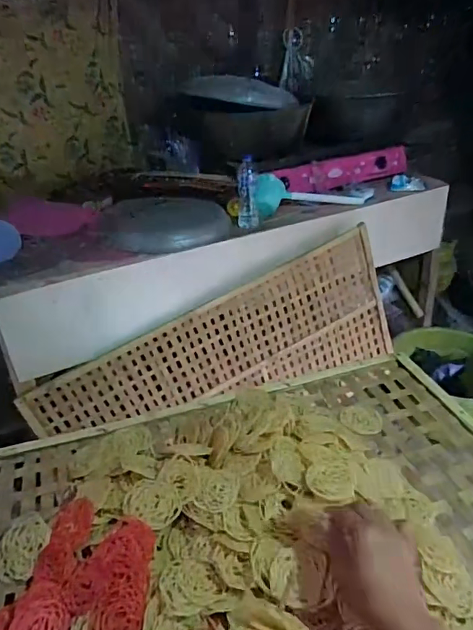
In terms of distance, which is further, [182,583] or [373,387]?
[373,387]

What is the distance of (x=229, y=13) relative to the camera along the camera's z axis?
6.386ft

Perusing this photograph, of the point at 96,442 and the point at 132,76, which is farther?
the point at 132,76

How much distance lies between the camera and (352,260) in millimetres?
1703

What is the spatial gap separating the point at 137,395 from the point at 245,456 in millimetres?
894

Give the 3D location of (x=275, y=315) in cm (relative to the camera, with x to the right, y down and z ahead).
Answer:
(13.8, 0.1, 165.7)

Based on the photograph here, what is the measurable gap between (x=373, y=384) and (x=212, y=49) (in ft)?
5.603

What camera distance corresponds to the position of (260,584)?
526 millimetres

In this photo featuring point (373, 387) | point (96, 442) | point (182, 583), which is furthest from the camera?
point (373, 387)

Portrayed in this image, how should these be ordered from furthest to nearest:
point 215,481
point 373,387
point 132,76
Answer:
1. point 132,76
2. point 373,387
3. point 215,481

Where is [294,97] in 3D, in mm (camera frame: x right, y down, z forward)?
(216, -812, 1758)

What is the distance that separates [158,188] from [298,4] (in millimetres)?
1145

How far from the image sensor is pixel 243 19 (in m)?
1.978

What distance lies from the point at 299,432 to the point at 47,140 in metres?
1.603

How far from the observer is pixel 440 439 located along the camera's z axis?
776 mm

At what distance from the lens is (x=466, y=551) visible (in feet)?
1.980

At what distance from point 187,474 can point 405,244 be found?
5.819 feet

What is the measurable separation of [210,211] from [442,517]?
1237mm

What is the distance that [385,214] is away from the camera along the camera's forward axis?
2066mm

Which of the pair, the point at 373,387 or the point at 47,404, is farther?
the point at 47,404

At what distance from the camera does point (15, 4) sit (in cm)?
157.5

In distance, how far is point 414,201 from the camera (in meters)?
2.013

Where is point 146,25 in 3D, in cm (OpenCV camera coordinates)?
(-35.9, -115.3, 187.8)
